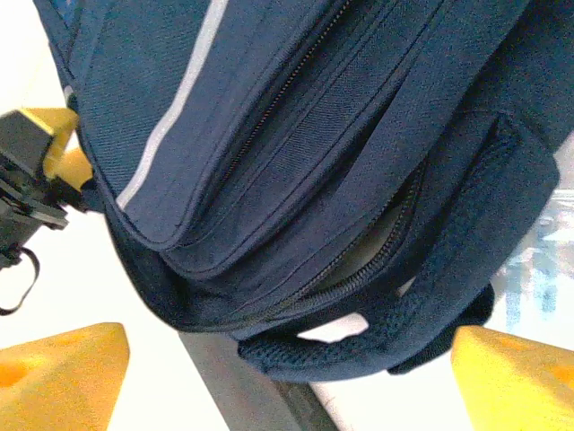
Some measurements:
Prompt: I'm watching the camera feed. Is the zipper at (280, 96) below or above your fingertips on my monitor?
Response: above

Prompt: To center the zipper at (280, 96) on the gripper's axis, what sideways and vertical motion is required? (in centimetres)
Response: left 0.4 cm; up 5.1 cm

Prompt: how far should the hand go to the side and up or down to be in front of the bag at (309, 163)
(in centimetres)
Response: right 0.8 cm; up 2.7 cm

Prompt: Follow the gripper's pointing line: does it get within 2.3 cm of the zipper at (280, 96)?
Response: no

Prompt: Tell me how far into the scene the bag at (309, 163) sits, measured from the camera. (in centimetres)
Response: 14.3 cm

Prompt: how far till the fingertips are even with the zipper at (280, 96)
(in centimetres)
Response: 8.5 cm

